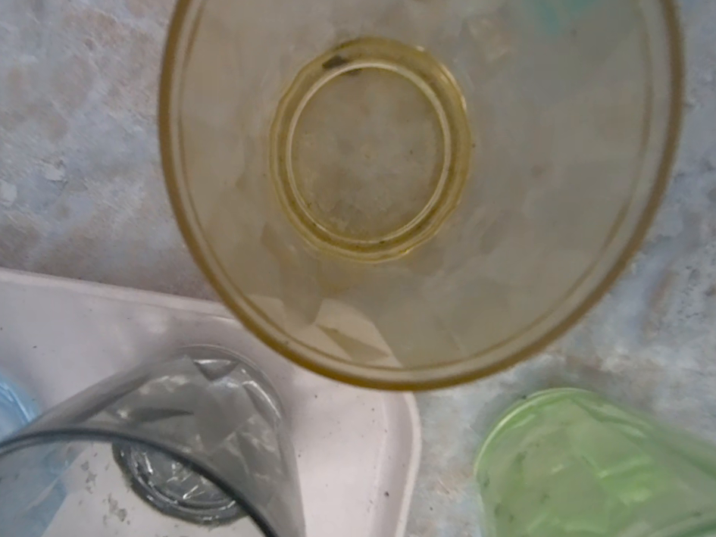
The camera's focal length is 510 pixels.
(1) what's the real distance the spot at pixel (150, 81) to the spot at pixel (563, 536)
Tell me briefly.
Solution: 15 centimetres or so.
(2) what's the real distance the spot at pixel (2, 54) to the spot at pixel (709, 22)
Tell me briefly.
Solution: 20 centimetres or so.
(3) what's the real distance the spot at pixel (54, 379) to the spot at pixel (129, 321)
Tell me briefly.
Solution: 3 centimetres or so.
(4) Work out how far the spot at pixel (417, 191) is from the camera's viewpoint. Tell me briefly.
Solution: About 16 centimetres from the camera.
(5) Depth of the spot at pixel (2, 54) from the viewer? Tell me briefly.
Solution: Close to 14 centimetres.
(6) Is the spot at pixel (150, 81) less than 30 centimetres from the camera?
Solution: Yes.
